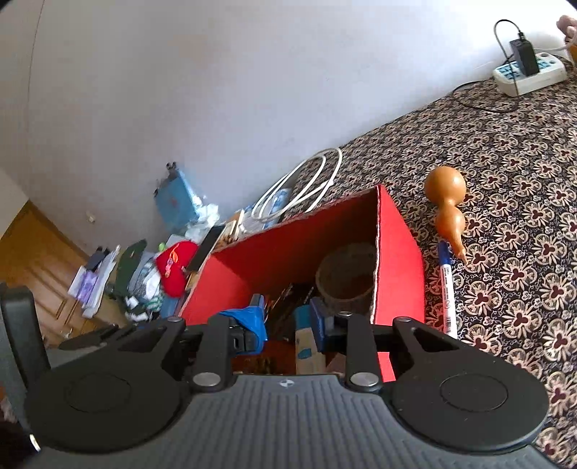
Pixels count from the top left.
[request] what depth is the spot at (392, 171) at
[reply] 44.9 cm or so.
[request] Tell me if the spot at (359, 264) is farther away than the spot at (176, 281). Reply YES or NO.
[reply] NO.
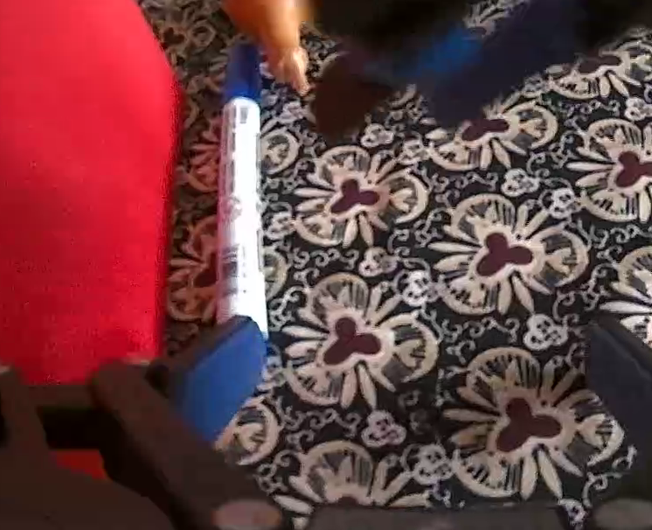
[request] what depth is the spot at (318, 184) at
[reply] 21.0 cm or so.
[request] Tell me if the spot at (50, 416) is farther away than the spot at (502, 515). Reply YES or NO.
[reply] YES.
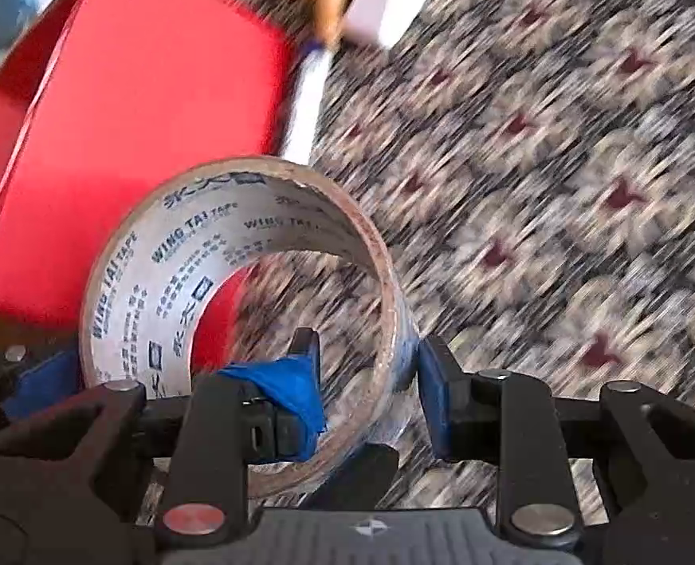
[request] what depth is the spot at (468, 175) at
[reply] 24.3 cm or so.
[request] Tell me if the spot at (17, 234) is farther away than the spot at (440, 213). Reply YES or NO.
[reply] NO.
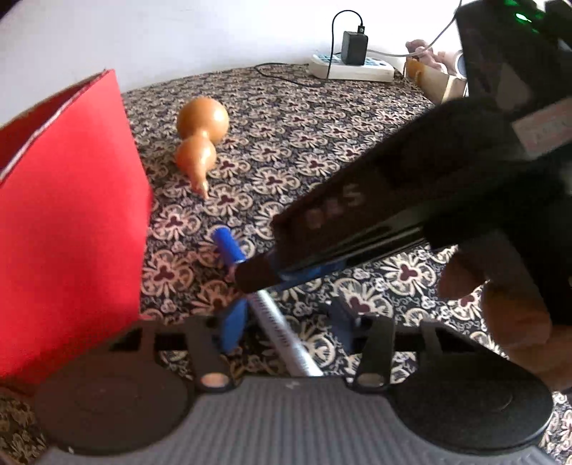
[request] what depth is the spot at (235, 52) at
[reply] 46.6 cm or so.
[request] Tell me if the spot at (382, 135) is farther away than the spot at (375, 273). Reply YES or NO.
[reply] YES.
